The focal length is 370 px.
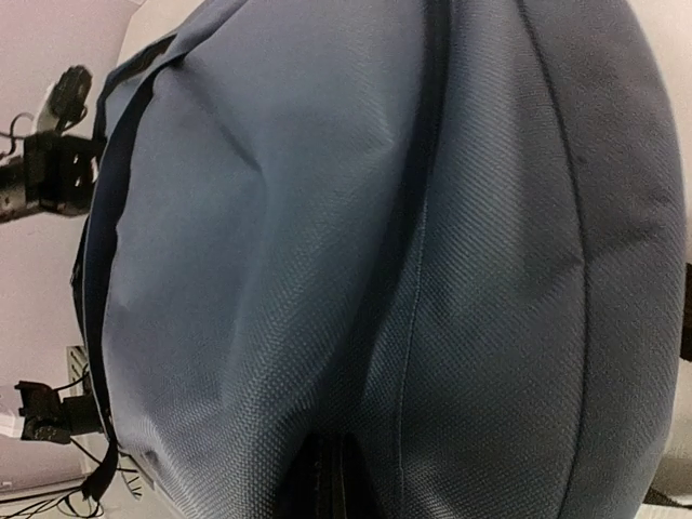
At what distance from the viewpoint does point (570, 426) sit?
0.095 m

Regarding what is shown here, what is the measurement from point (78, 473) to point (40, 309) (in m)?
0.372

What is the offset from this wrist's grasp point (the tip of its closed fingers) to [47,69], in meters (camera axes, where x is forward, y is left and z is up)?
(0.404, 0.562, 0.418)

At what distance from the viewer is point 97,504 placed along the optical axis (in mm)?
595

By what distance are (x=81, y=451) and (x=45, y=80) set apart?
2.493 ft

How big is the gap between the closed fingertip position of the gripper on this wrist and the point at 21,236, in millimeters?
717

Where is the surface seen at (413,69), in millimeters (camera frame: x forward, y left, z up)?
(115, -26, 65)

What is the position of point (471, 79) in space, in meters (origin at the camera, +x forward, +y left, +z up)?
(0.117, -0.048, 0.065)

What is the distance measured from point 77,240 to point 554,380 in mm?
758

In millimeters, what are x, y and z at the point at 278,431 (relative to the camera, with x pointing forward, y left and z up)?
(82, 14, -41)

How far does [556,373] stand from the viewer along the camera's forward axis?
101 mm

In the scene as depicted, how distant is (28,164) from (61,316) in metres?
0.489

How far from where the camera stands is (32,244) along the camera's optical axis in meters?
0.526

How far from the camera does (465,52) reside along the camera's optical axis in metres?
0.117

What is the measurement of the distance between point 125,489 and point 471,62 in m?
0.694

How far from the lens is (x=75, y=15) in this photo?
514mm

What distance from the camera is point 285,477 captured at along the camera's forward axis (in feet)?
0.235

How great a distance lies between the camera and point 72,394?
578 millimetres

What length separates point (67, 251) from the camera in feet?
1.905

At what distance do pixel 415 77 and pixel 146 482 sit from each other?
55.1cm
